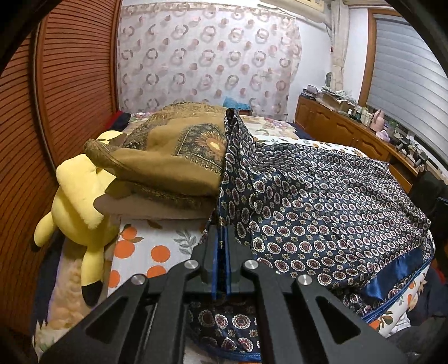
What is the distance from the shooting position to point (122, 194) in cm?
17.5

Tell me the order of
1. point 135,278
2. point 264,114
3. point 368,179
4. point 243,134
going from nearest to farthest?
1. point 135,278
2. point 243,134
3. point 368,179
4. point 264,114

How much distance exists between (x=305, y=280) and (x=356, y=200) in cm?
28.0

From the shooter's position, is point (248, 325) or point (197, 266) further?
point (248, 325)

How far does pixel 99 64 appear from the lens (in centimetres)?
60.2

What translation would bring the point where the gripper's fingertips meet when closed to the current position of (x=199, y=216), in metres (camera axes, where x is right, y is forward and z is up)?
(-0.024, 0.053, 0.002)

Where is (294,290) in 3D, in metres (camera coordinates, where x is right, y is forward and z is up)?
(0.032, 0.062, -0.046)

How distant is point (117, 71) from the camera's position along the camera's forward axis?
1413mm

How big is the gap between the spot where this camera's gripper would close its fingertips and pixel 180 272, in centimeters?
6.2

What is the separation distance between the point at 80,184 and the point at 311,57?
2650 mm

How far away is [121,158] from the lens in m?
0.16

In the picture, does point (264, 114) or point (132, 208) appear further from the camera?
point (264, 114)

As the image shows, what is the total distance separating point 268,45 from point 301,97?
852mm

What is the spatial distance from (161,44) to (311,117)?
78.88 inches

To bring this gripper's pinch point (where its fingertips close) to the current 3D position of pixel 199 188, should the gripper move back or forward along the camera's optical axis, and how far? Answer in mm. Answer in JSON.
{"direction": "forward", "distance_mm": 38}

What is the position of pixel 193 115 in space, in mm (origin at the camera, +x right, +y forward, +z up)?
(-55, 308, 137)

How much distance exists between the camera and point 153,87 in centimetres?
166.7

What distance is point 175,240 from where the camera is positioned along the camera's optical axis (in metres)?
0.17

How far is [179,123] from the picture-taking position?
0.25 m

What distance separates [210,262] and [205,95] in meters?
2.11

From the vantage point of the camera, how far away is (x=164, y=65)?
152.9cm

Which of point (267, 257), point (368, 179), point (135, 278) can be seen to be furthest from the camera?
point (368, 179)

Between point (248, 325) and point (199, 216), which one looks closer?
point (248, 325)

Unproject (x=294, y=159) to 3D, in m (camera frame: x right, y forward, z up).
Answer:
(0.139, 0.309, 0.051)

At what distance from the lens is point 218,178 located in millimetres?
173

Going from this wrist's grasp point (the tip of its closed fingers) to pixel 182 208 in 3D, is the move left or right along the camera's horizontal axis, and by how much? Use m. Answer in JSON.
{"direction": "left", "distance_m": 0.042}
